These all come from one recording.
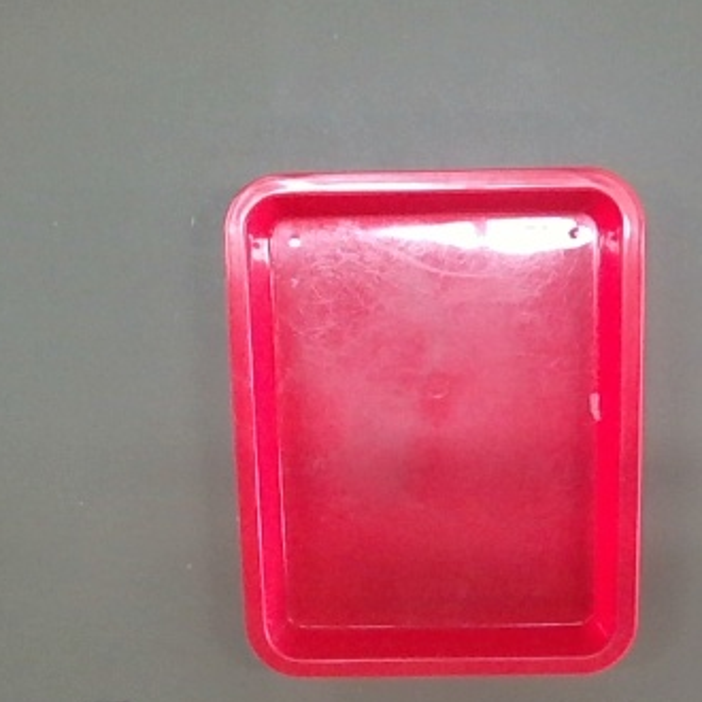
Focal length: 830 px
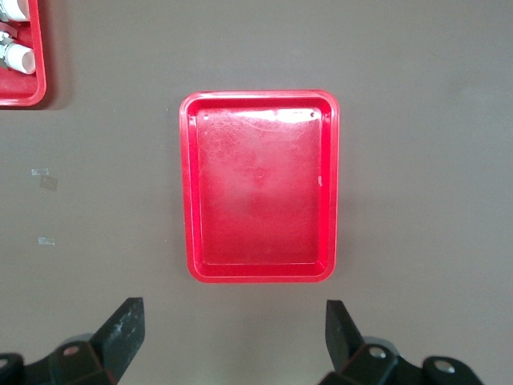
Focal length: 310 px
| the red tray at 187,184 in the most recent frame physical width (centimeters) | 26.6 |
